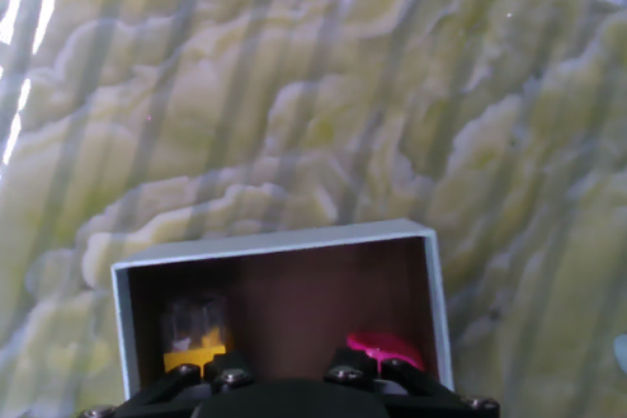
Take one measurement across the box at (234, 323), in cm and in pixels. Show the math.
Real span ≈ 14.4 cm
Edge pixels: (119, 335), (444, 302)
Apparent span = √((444 − 119)² + (335 − 302)²) = 327 px
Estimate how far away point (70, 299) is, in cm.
32.5
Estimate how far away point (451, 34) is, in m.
0.321
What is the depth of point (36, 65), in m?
0.321
